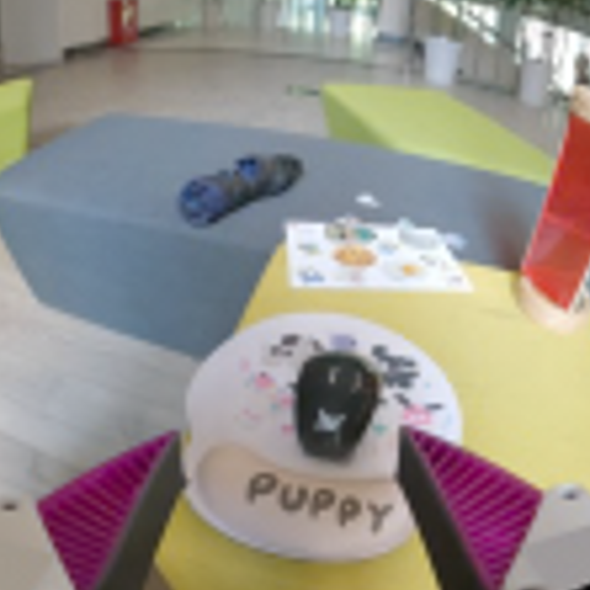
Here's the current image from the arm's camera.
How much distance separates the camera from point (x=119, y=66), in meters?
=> It's about 3.661 m away.
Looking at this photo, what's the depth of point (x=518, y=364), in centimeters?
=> About 41.7 cm.
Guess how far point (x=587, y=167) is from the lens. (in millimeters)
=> Roughly 377 mm.
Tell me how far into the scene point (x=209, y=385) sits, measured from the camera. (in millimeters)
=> Its depth is about 375 mm.
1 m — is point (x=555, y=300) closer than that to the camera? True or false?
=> True
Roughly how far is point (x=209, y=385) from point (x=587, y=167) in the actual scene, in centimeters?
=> Roughly 40.6 cm.
